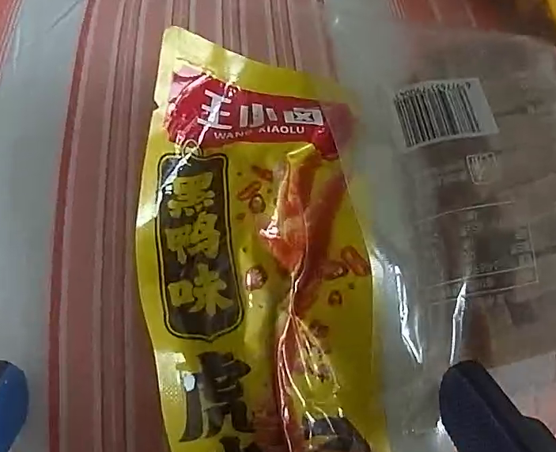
1. The spot at pixel (159, 107) — depth?
13.5 centimeters
2. The spot at pixel (212, 62) and the spot at pixel (508, 14): distance?
13.5 centimeters
3. Compared with the spot at pixel (334, 24), is the spot at pixel (288, 190) farther from the camera?
no
4. How much is the distance from the spot at pixel (159, 107) to the spot at pixel (288, 190)?
4.5 centimeters
